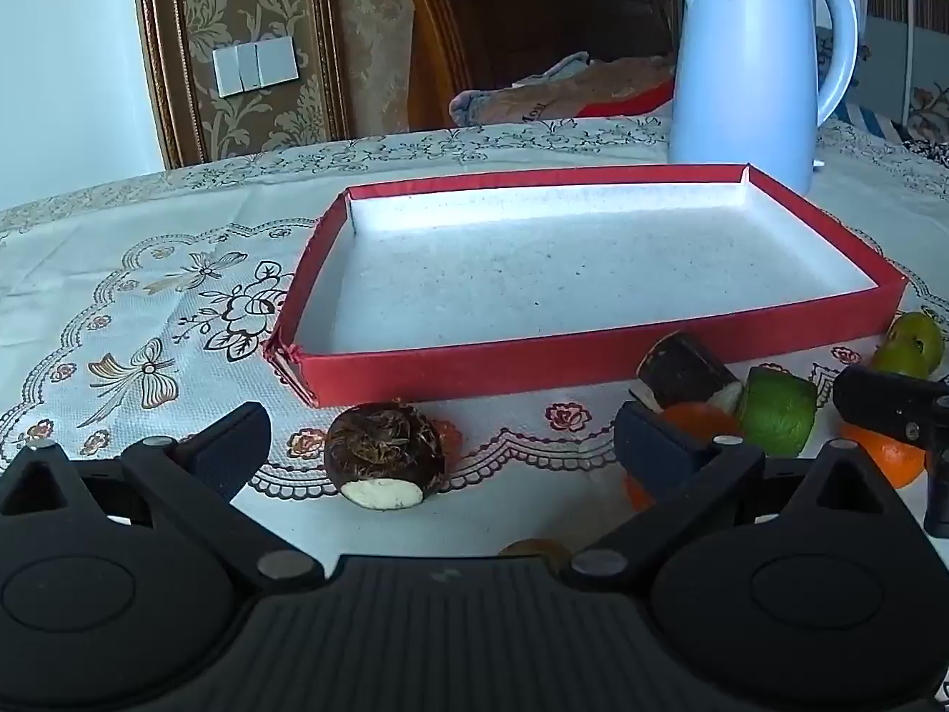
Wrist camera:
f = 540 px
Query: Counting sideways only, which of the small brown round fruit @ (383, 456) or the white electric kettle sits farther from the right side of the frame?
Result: The small brown round fruit.
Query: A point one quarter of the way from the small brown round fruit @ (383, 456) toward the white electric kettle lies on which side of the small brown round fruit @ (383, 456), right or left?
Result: Right.
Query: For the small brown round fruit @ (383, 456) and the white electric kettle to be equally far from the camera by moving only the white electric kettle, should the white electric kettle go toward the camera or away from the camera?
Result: Toward the camera.
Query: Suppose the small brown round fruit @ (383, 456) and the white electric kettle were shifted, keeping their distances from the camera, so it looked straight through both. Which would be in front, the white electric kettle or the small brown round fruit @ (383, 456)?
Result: The small brown round fruit.
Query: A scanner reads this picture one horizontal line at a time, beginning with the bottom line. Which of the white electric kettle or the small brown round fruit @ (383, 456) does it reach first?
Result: The small brown round fruit.
